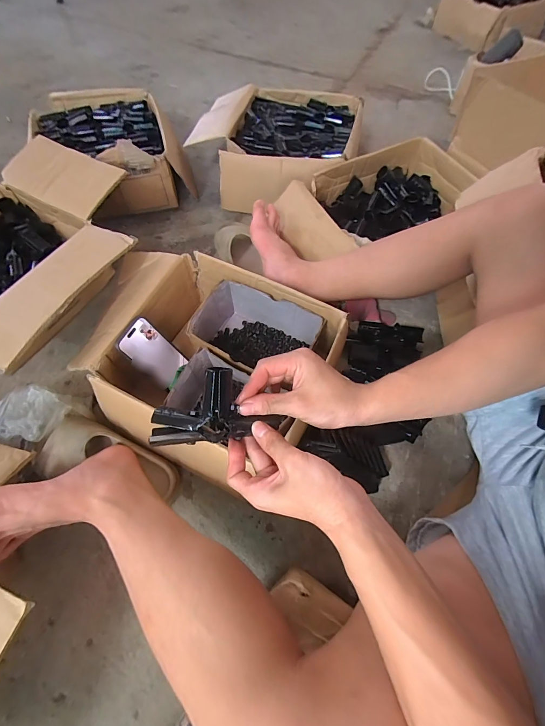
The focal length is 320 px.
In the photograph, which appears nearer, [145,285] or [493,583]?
[493,583]

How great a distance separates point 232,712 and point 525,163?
828 mm

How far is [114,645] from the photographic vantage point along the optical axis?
426 mm

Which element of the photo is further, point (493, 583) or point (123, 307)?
point (123, 307)

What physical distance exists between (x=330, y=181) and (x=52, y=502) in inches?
32.65

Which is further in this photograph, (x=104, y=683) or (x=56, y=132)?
(x=56, y=132)

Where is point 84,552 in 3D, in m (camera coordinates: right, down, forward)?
(-0.293, 0.297, 0.493)

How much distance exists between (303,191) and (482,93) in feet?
1.327

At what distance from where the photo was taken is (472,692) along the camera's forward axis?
21.5cm

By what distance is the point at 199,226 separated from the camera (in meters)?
0.845

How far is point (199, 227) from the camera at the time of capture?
0.845 m

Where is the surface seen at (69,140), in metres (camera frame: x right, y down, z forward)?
(-0.505, -0.552, 0.809)

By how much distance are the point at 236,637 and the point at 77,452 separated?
33.6 centimetres

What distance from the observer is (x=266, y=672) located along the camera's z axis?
267 mm

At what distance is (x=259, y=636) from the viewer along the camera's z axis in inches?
11.53

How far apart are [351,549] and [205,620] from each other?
16.2 centimetres

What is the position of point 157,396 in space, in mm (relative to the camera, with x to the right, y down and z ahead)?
(-207, 60, 574)

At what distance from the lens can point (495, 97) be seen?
2.215 ft

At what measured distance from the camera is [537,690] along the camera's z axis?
26.4 centimetres

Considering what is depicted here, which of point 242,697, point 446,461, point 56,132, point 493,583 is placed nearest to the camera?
point 242,697

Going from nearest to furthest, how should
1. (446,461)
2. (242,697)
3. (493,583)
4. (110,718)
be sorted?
(242,697) < (493,583) < (110,718) < (446,461)

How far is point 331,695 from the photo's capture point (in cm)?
25.1

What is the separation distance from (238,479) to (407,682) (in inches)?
7.76
